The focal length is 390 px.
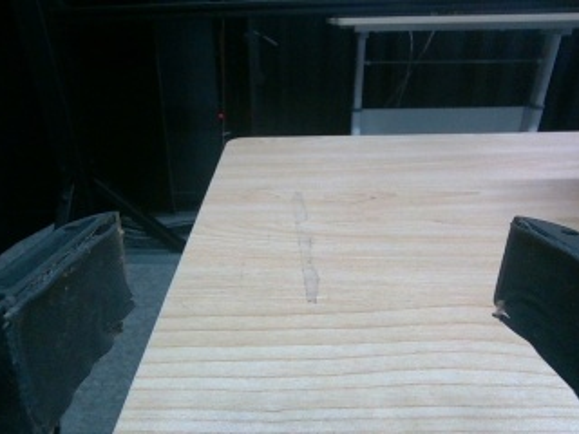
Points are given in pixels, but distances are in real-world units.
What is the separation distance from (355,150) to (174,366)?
1.098 ft

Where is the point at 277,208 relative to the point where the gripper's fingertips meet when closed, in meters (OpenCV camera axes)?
(-0.016, -0.013, 0.220)

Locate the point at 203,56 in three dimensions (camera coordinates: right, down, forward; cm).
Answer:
(-27.3, -50.6, 122.4)

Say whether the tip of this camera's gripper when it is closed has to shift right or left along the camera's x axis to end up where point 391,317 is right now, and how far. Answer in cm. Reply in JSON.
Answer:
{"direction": "right", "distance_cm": 5.2}

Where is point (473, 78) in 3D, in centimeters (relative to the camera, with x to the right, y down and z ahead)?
(62.4, -47.2, 135.3)

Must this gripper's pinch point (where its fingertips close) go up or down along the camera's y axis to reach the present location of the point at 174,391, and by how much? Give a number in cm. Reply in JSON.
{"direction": "down", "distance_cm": 7.3}

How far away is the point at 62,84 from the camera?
70.7 cm

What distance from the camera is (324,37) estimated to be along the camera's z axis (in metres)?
1.239

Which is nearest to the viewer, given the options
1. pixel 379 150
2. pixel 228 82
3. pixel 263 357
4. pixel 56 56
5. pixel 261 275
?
pixel 263 357

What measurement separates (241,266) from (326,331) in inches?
3.06

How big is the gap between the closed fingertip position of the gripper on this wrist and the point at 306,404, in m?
0.097

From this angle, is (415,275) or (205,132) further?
(205,132)

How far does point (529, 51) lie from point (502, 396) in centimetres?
145.6

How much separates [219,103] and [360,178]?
1.005 m

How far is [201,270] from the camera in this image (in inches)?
10.13

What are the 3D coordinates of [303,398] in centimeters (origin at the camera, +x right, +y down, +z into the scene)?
(0.6, 8.1, 17.5)

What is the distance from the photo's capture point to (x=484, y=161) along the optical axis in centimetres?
43.0

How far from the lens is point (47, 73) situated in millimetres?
694

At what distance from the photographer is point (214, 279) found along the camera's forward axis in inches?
9.83

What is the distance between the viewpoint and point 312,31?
48.46 inches

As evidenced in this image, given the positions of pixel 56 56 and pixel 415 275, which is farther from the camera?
pixel 56 56

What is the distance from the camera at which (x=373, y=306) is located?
231 mm

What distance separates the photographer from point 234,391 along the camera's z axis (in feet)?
0.579

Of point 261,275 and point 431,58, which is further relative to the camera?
point 431,58

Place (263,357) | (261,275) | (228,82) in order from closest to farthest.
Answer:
(263,357) → (261,275) → (228,82)

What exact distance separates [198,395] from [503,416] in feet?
0.438

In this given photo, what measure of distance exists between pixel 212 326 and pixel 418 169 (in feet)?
0.946
